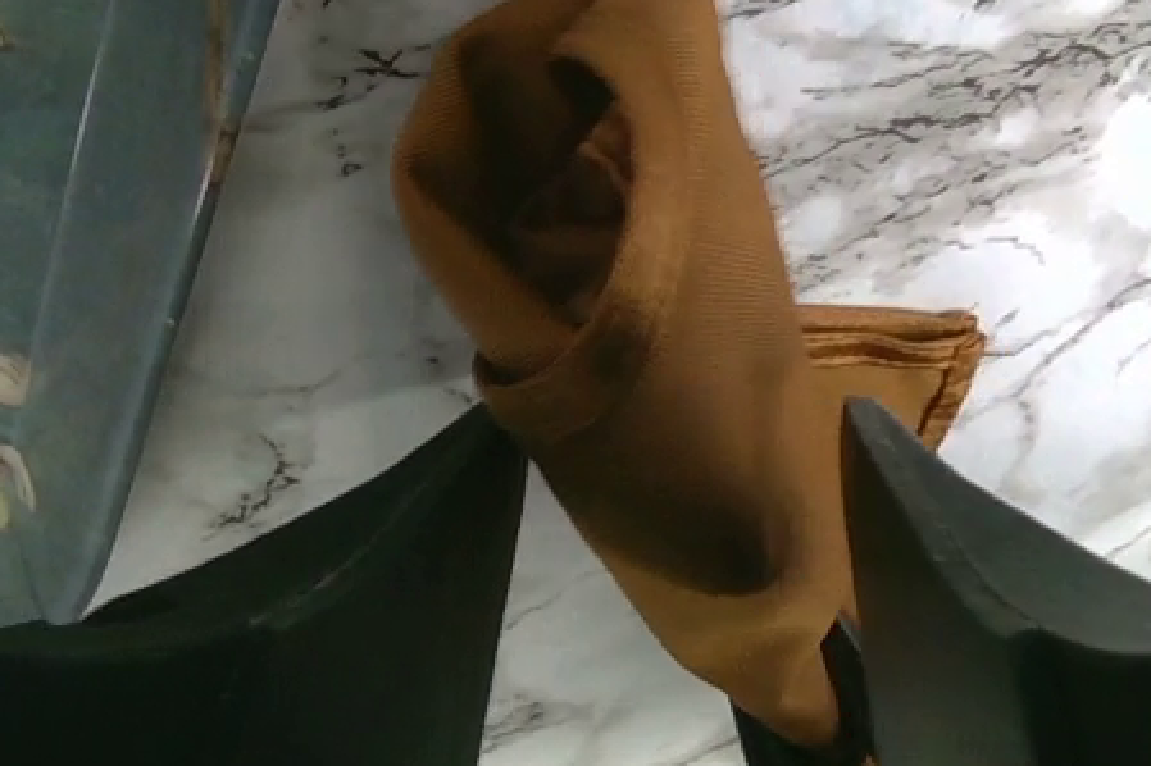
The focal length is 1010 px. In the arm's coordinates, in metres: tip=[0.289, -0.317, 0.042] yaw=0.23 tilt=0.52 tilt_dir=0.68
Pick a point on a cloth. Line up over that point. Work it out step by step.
Cloth: pixel (578, 185)
Spot straight below the gripper: (681, 420)
Gap right in the image ~ -0.010 m
Gap up in the image ~ 0.039 m
Image right, in the arm's axes = (cos(yaw), sin(yaw)) = (cos(0.23), sin(0.23)) = (0.974, 0.228)
Image up, in the arm's axes = (-sin(yaw), cos(yaw)) = (-0.228, 0.974)
Move = gap right * image right + gap up * image up = -0.010 * (0.974, 0.228) + 0.039 * (-0.228, 0.974) = (-0.019, 0.036) m
Target = tip + move = (0.289, -0.317) + (-0.019, 0.036) = (0.270, -0.281) m
Length of the move = sqrt((-0.019)**2 + 0.036**2) = 0.041 m
Lined up already (within 0.02 m)? 0.041 >= 0.02, so no
